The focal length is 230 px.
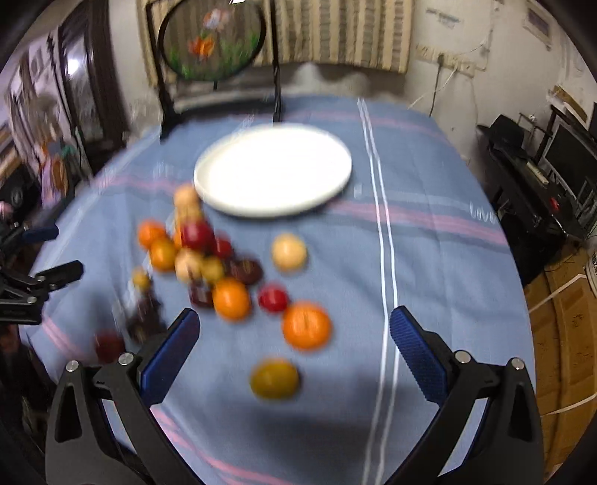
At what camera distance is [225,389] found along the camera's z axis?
173 millimetres

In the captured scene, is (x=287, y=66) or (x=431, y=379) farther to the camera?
(x=287, y=66)

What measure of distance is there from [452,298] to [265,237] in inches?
9.49

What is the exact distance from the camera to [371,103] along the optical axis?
57.2 centimetres

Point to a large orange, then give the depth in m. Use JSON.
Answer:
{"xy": [307, 325], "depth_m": 0.185}

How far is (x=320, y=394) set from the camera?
171 millimetres

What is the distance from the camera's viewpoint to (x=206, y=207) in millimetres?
331

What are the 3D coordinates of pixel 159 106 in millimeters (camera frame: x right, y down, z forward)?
(-894, -894, 1106)

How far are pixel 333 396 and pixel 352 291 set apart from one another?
11.0 centimetres

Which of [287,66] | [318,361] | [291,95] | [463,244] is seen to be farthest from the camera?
[287,66]

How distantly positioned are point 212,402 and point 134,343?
0.114 metres

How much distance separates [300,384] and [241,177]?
31.7cm

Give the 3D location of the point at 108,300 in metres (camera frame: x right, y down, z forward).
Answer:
(-0.251, 0.076, 0.225)

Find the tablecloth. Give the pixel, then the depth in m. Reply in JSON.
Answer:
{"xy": [429, 261], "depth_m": 0.247}

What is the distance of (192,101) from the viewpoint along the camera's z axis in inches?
43.76

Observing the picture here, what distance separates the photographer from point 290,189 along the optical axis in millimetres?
339

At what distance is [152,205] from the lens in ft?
1.119

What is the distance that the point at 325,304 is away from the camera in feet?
0.747

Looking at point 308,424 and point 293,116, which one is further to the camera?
point 293,116
